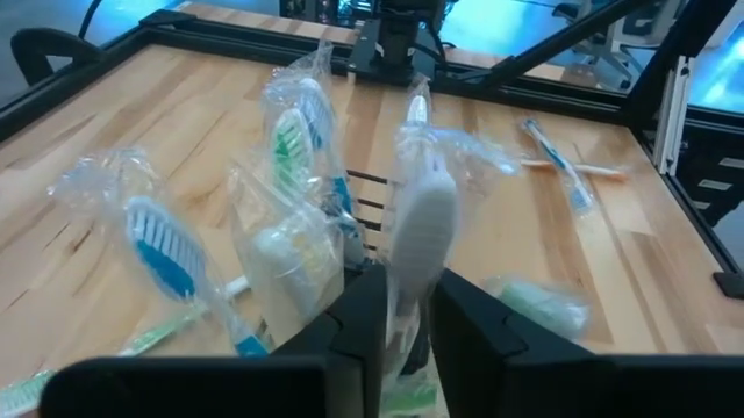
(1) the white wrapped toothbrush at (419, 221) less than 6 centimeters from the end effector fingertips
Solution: Yep.
